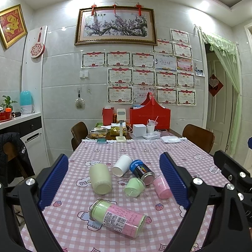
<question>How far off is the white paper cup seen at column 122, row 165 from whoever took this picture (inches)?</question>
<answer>Roughly 20.2 inches.</answer>
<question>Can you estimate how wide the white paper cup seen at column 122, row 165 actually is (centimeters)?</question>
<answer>About 6.2 centimeters, judging by the image.</answer>
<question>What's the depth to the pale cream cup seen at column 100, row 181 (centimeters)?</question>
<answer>I'd say 38.3 centimeters.</answer>
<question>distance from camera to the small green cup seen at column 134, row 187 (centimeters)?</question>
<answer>Looks like 37.1 centimeters.</answer>
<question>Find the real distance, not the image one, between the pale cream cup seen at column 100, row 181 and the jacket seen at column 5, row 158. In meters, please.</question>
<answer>I get 0.785 meters.</answer>
